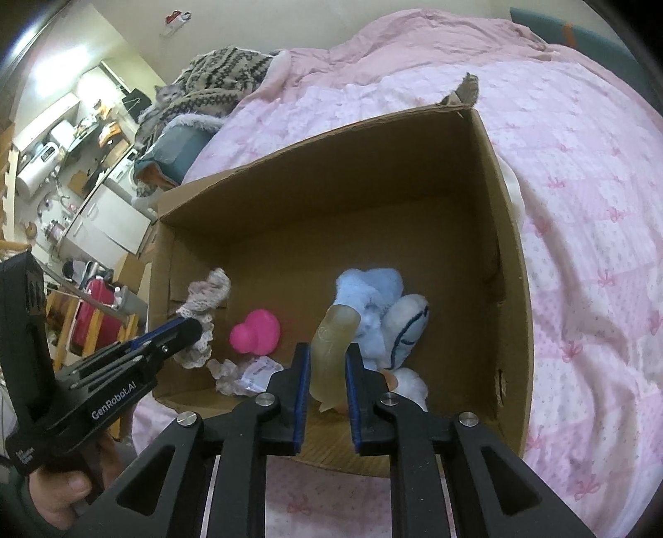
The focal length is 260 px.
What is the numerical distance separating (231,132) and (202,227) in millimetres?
448

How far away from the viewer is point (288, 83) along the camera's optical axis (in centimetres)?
73.0

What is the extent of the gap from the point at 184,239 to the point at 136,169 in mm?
371

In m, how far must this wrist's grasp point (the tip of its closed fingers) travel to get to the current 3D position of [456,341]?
0.109

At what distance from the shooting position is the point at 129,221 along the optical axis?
2013mm

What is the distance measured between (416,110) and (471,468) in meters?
0.156

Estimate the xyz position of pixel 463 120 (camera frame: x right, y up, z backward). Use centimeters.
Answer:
(7.3, 9.1, -10.3)

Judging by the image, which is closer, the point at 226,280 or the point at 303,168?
the point at 303,168

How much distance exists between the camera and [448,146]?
0.128 meters

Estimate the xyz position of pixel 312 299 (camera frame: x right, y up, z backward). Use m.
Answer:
(-0.016, -0.011, -0.239)

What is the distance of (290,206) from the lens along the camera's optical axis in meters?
0.218

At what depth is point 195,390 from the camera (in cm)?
23.0

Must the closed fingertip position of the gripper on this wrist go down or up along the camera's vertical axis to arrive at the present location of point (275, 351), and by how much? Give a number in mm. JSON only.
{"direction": "down", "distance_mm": 28}

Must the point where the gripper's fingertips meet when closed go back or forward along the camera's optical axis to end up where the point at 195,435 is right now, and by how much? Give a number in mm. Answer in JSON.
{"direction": "back", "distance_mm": 71}

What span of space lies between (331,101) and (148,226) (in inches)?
104.97

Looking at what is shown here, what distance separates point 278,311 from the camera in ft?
0.837

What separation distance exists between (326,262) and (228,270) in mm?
135

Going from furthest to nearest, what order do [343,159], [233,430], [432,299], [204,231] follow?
[204,231] → [432,299] → [343,159] → [233,430]

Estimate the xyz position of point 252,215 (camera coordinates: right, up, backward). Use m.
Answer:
(-0.073, 0.068, -0.229)

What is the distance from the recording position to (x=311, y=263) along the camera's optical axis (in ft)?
0.806

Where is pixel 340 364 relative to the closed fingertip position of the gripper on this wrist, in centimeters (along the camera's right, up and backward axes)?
(0.4, -0.1, 0.9)

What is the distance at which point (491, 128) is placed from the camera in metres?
0.269

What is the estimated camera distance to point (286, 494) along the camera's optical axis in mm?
177

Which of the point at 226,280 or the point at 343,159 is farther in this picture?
the point at 226,280

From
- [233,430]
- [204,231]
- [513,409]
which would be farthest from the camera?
[204,231]

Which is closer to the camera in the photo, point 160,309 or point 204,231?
point 160,309

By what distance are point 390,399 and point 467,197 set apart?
0.177m
